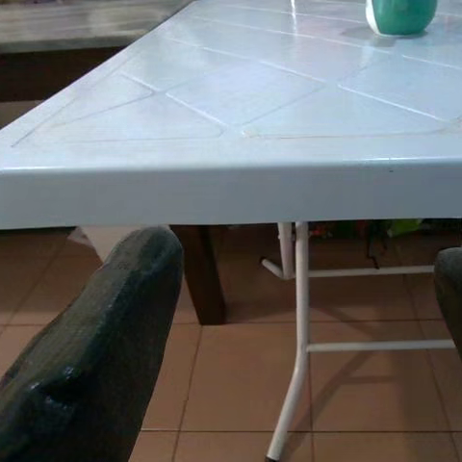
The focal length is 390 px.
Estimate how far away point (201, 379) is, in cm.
92.6
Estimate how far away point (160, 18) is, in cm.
63.8
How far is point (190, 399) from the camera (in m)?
0.893
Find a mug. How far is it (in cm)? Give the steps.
Position in the image: (400, 14)
Edges: (366, 18), (433, 18)
Apparent size = 433 - 366 = 67 px
Actual size ≈ 7.3 cm
Distance = focal length · actual size / apparent size = 390 · 7.3 / 67 = 42.5 cm
